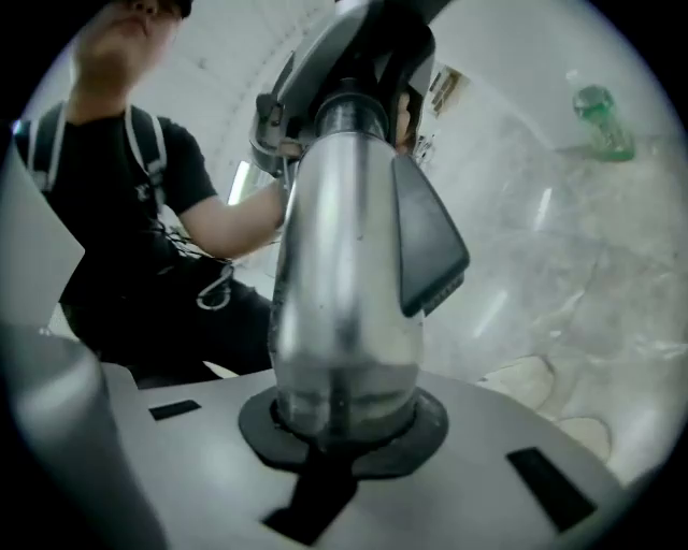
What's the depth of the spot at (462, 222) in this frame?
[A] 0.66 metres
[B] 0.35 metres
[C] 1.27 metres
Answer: A
